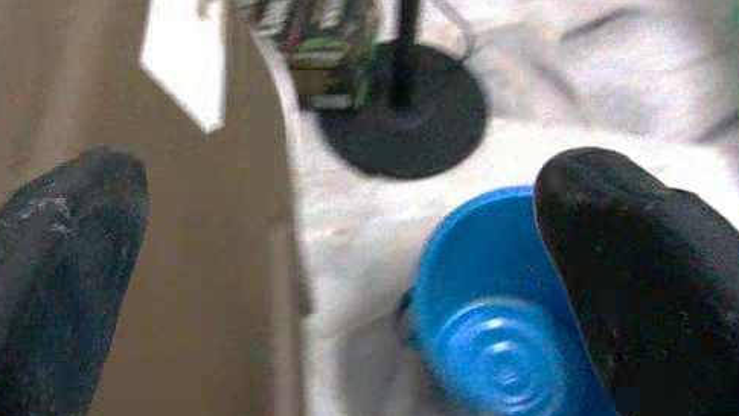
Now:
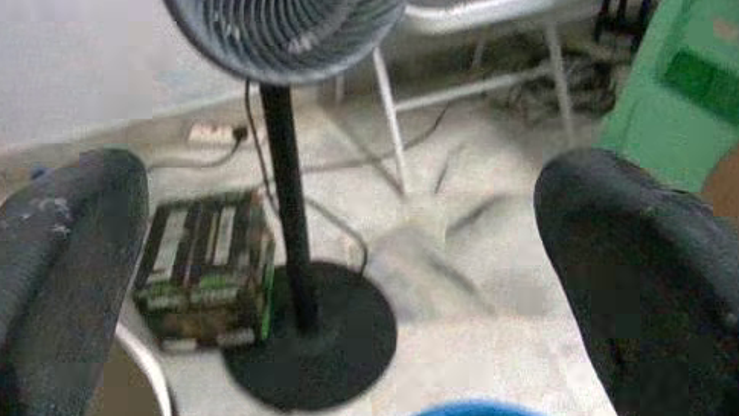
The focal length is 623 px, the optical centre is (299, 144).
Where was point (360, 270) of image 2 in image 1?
[460, 60]
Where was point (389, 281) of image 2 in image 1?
[489, 75]
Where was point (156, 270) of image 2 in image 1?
[263, 26]
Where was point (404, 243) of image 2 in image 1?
[513, 41]
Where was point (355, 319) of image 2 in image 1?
[449, 104]
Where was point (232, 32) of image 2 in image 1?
out of view
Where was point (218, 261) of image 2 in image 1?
[324, 26]
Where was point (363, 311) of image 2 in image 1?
[458, 99]
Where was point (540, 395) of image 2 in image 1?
hidden
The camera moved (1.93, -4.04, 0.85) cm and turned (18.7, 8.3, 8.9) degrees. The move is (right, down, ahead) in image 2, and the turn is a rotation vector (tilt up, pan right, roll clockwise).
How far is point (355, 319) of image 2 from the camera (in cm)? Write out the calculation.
In image 1: (449, 104)
Lens distortion: small
Corrected for the turn = (449, 104) rotated by (-18.7, -8.3, -8.9) degrees = (366, 293)
Shift in y = 293 - 319 = -26 px
Pixels from centre = 293 - 144 = 149 px
Depth = (focal length × move down - pixels from centre × move ahead) / shift = (623 × (-4.04) - 149 × 0.85) / (-26) = (-2516.92 - 126.65) / (-26) = -2643.57 / (-26) = 101.7 cm
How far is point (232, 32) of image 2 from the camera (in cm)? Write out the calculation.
In image 1: out of view, so can't triangulate
Estimated depth ≈ 55.5 cm
